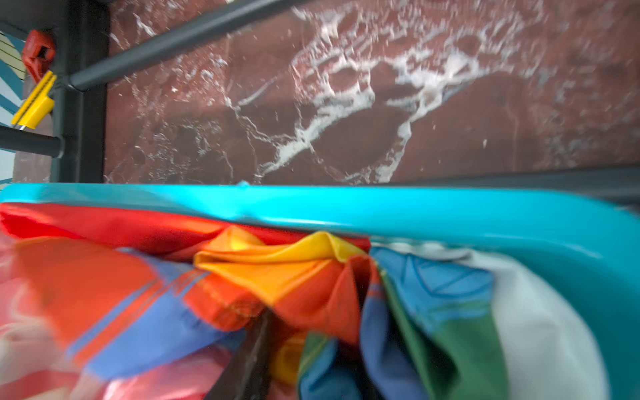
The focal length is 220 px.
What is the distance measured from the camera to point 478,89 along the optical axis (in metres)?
0.151

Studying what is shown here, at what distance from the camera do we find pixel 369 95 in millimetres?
178

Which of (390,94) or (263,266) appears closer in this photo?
(263,266)

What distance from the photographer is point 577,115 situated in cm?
13.3

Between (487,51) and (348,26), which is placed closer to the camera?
(487,51)

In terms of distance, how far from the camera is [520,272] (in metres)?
0.065

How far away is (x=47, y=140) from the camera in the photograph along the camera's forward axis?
258mm

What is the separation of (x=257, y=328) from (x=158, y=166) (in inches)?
10.08

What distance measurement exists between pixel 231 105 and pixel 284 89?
6.0cm

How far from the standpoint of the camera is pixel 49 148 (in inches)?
10.24

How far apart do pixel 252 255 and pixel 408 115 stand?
0.146 meters

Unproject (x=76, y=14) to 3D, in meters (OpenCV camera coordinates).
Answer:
(-0.301, -0.214, 0.283)

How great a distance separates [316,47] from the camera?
7.76 inches

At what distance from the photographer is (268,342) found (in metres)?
0.078

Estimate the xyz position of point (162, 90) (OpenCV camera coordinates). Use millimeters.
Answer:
(-180, -117, 266)

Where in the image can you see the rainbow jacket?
(294, 276)

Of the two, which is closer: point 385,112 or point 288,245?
point 288,245

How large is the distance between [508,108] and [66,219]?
0.852 ft
